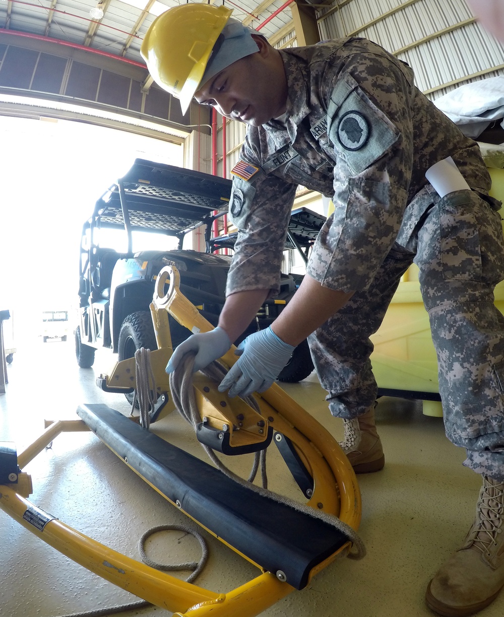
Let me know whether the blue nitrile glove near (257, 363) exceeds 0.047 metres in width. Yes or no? yes
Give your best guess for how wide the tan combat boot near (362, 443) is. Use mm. I'd estimate 130 millimetres.
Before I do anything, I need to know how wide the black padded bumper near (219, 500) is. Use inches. 4.8 inches wide.
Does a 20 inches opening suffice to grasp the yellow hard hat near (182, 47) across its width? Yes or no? yes
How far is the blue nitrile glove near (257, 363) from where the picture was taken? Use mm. Roughly 1098 millimetres.
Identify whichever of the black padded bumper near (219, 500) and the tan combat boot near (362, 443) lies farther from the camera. The tan combat boot, by depth.
